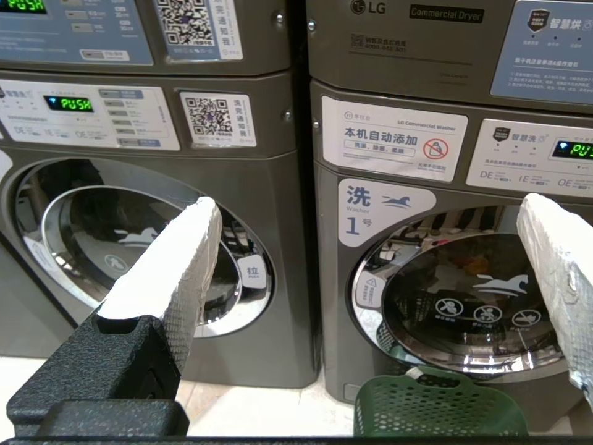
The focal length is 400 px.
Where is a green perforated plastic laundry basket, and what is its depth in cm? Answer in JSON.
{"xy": [437, 404], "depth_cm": 94.3}
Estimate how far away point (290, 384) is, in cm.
119.2
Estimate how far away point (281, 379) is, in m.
1.18
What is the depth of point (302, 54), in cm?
55.8
